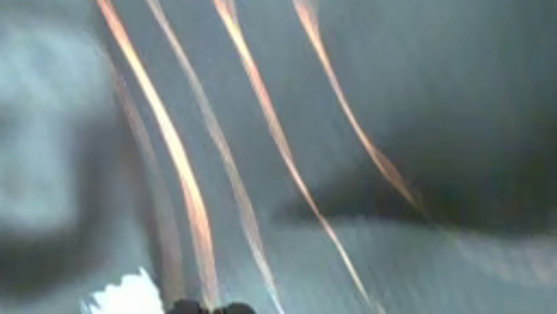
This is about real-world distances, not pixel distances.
Question: What is the Euclidean distance between the spot at pixel (211, 254) and the spot at pixel (339, 276)?
Answer: 0.032 m.

Question: Please give distance of the spot at pixel (486, 312) from the spot at pixel (438, 247).
Answer: 0.017 m.

Question: What distance separates the spot at pixel (94, 102) from the camera?
Answer: 0.165 m.

Question: Looking at this photo, is the spot at pixel (9, 289) or the spot at pixel (486, 312) farther from where the picture was taken?
Answer: The spot at pixel (9, 289).

Question: Quick check: how far is the spot at pixel (94, 102) from the spot at pixel (263, 109)?
Answer: 0.042 m.

